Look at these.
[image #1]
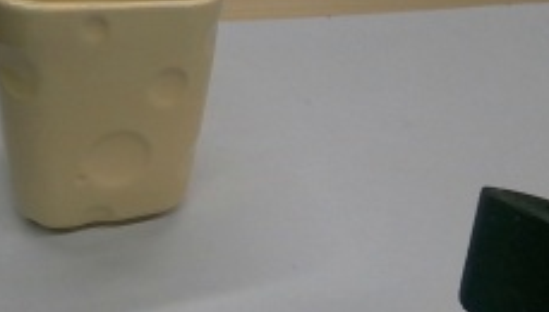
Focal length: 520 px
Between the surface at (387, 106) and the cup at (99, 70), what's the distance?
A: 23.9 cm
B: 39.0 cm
A

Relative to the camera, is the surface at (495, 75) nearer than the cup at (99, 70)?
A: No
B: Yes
A

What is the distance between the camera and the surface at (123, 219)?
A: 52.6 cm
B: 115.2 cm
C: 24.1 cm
C

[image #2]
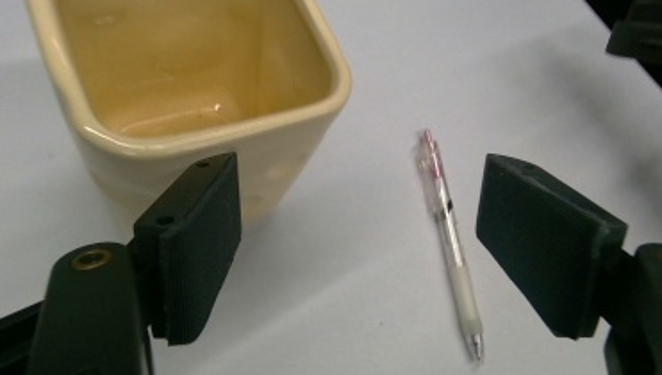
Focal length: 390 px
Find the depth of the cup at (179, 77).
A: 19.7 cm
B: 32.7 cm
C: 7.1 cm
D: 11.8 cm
A

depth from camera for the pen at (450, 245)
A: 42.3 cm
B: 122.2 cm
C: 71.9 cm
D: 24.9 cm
D

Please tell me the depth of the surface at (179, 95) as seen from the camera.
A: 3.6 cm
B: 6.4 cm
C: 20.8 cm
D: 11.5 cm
C

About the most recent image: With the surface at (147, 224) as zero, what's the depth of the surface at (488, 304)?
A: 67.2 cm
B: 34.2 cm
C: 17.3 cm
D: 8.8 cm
C

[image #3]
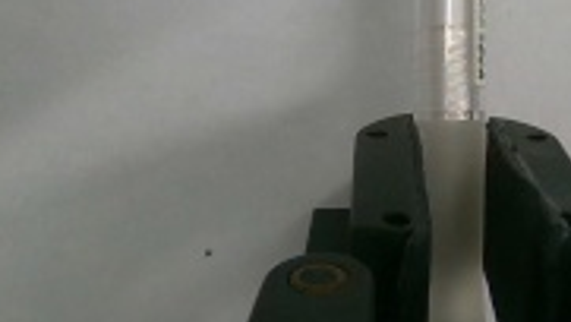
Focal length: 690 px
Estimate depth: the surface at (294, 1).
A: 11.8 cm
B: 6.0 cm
A

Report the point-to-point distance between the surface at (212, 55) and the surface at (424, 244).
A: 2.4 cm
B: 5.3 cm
B

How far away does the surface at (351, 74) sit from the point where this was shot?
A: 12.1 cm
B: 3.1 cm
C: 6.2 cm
A

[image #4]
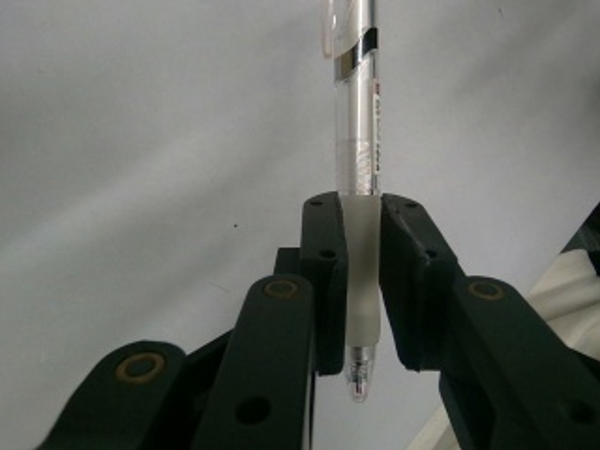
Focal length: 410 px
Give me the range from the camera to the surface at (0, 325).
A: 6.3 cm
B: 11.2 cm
B

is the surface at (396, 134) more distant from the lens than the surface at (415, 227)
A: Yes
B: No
A

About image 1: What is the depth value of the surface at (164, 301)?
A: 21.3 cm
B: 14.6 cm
A

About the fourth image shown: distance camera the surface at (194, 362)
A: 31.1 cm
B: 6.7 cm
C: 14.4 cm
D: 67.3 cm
B

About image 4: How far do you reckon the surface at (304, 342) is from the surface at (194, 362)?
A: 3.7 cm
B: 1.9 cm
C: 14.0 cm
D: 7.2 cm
B

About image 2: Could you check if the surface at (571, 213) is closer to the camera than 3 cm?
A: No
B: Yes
A

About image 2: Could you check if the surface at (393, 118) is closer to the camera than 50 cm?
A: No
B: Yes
B

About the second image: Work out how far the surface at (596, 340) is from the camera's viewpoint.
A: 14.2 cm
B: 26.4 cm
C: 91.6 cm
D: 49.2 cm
B

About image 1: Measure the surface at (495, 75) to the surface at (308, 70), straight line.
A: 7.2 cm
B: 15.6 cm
B

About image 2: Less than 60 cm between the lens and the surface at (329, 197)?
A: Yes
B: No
A

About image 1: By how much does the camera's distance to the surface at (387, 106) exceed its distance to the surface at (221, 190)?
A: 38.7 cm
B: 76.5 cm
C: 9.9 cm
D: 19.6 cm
C

